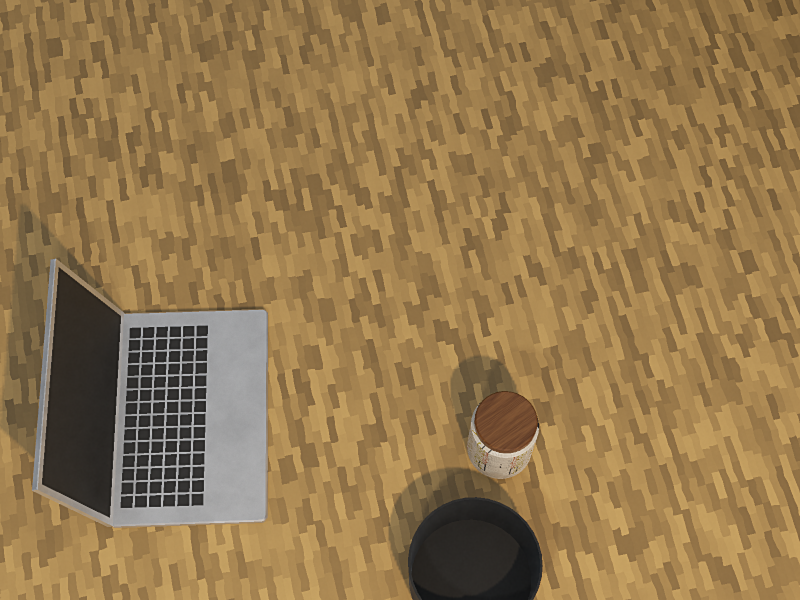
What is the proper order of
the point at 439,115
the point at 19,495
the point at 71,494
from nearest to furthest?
the point at 71,494, the point at 19,495, the point at 439,115

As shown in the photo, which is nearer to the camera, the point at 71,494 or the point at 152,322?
the point at 71,494

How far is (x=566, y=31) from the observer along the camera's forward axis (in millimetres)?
2102

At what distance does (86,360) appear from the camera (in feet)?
5.748

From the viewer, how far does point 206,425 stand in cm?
181.3

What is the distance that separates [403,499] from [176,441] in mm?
321

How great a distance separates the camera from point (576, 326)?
6.205 ft

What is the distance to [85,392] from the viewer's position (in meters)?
1.736

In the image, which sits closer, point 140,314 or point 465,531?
point 465,531

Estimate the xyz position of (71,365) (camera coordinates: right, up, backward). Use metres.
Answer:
(-0.428, -0.085, -1.711)

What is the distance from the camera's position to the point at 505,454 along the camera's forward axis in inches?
67.02

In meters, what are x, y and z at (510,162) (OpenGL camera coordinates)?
(0.169, 0.210, -2.002)

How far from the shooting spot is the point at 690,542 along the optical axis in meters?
1.763

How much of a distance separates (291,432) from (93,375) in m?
0.280

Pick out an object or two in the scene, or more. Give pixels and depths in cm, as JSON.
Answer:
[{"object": "laptop", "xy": [151, 411], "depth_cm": 182.0}]

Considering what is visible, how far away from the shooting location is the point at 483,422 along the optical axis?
1703 millimetres

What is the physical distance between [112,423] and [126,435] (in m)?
0.026

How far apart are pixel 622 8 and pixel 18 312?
1058 mm
